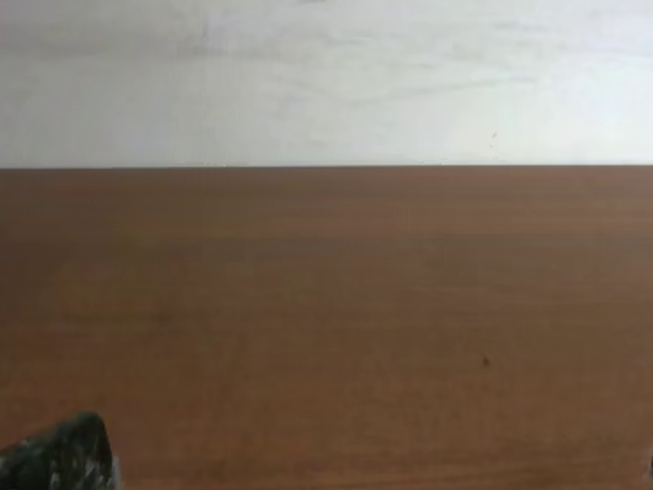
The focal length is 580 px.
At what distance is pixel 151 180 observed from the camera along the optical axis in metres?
0.613

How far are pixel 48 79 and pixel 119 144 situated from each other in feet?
0.290

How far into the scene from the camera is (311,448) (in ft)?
1.002

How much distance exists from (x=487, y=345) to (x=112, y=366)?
23.4 centimetres

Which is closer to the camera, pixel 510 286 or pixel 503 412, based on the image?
pixel 503 412

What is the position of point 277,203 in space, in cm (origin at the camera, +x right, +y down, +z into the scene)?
(-4.4, -3.9, 55.3)

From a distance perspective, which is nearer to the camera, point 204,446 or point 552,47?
point 204,446

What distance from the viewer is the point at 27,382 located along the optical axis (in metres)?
0.364

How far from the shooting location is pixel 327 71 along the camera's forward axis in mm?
580

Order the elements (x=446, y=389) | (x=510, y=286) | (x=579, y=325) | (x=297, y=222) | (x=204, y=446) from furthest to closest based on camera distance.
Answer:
(x=297, y=222) → (x=510, y=286) → (x=579, y=325) → (x=446, y=389) → (x=204, y=446)

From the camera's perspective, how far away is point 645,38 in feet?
1.754

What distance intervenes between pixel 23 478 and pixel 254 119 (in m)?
0.558

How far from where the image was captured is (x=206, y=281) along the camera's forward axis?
0.445m

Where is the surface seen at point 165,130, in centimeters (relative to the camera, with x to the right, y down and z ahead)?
(-16.5, -12.0, 62.5)

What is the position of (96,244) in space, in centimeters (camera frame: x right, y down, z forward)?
(-18.8, -0.1, 50.2)

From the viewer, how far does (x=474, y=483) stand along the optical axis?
279 millimetres

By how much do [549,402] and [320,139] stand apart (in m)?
0.383

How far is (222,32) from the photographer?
1.865 feet

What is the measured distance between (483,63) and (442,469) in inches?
16.32

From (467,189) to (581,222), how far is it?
4.59 inches

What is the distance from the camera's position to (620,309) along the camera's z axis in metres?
0.386

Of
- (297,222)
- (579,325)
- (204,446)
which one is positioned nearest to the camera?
(204,446)

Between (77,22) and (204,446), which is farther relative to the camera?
(77,22)
